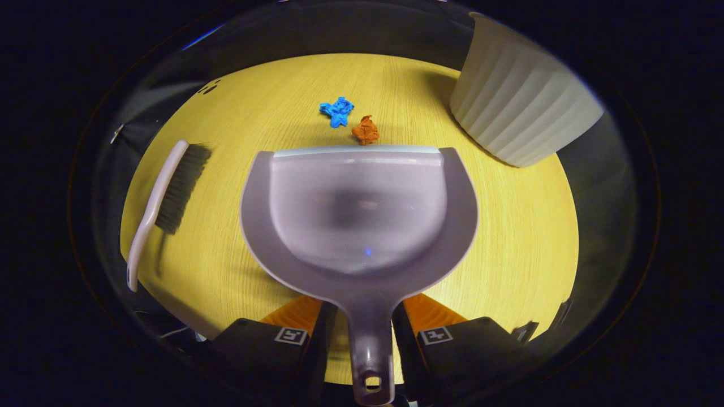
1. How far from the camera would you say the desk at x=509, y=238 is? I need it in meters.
0.162
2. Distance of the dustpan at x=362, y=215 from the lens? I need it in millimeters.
158
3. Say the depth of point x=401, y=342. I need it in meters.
0.078
